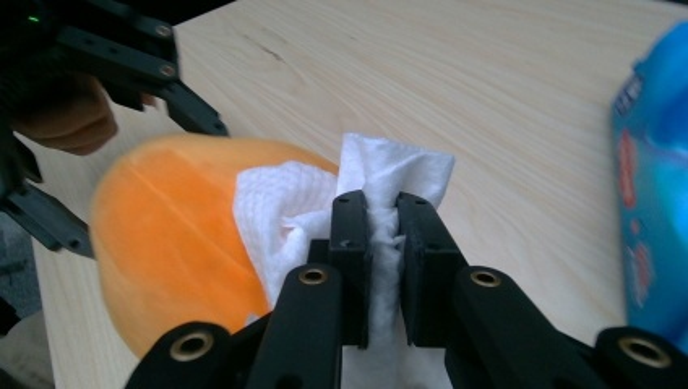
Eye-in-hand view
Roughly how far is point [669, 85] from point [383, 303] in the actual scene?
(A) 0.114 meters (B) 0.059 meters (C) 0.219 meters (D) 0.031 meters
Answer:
(C) 0.219 meters
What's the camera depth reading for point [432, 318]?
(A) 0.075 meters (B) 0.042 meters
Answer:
(A) 0.075 meters
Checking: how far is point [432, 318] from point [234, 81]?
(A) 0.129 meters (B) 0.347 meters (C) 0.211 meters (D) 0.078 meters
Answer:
(B) 0.347 meters
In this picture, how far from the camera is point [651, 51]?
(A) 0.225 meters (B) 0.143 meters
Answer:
(A) 0.225 meters
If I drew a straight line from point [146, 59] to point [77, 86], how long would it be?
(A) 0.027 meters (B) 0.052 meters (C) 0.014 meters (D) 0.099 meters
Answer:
(B) 0.052 meters
